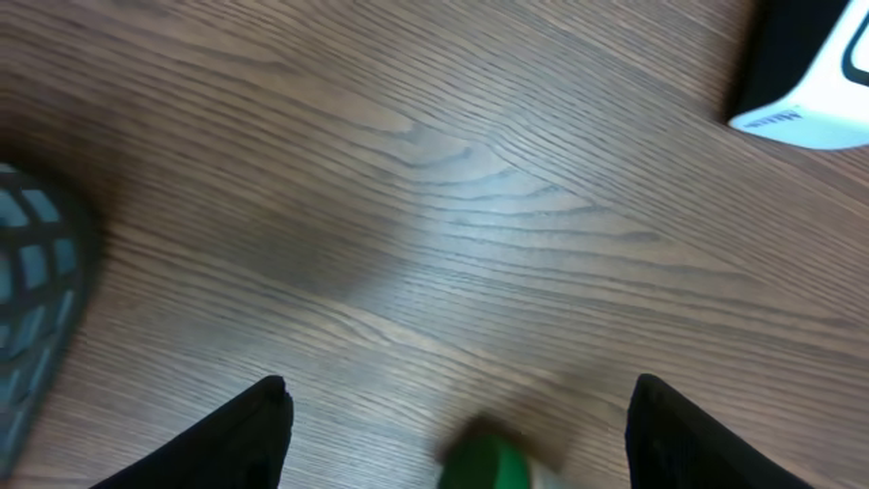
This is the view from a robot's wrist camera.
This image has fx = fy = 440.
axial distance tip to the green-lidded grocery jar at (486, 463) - 11.7 cm
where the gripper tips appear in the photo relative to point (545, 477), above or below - above
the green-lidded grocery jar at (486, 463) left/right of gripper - right
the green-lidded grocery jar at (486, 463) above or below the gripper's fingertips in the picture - below
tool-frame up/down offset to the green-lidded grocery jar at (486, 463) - 17.3 cm down
